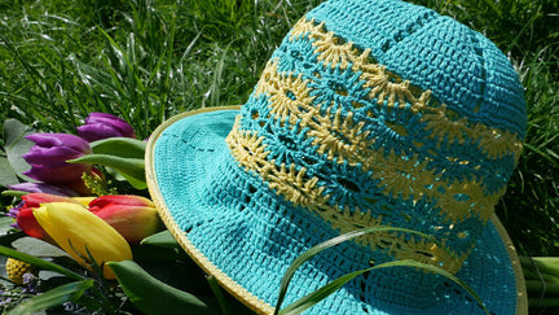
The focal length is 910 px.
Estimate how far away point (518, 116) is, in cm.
67.5
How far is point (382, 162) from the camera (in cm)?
65.9
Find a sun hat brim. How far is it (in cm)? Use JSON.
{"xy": [356, 309], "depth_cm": 67.2}
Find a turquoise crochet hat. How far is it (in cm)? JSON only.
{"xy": [353, 171], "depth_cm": 66.6}
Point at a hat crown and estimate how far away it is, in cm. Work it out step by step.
Position in the image: (387, 125)
Edge pixels: (260, 78), (511, 171)
Apparent size = sqrt((511 - 260)^2 + (171 - 78)^2) = 268 px
True size: about 19.8 cm
Distance from the camera = focal length * true size / apparent size = 910 * 19.8 / 268 = 67.2 cm
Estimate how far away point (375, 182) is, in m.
0.664
